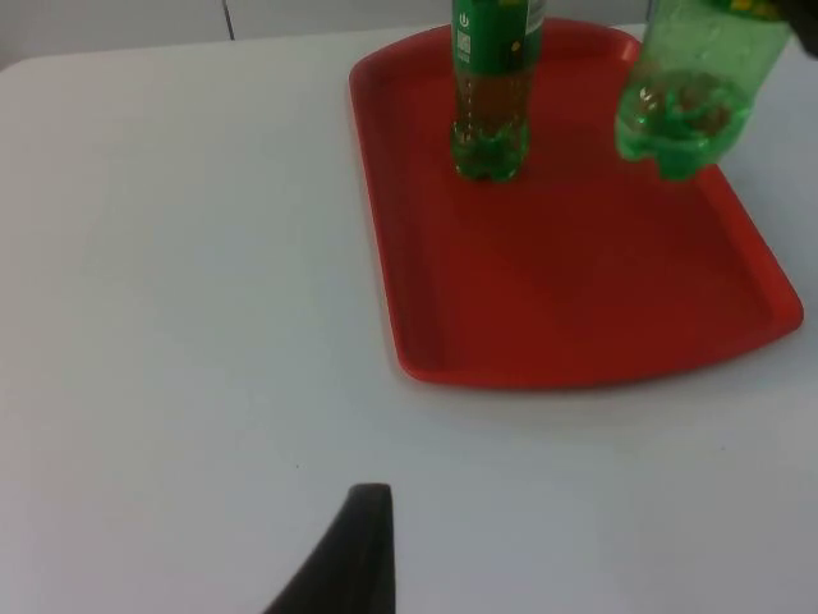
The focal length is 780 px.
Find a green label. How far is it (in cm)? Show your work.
Pixel: (491, 19)
Edge pixels: (453, 37), (541, 37)
Span in the image = 541 - 453 = 88 px
Real span: about 5.6 cm
Depth = focal length * real span / span in the image = 780 * 5.6 / 88 = 49.6 cm
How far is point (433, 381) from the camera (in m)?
0.459
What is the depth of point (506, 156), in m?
0.574
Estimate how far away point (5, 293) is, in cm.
52.8
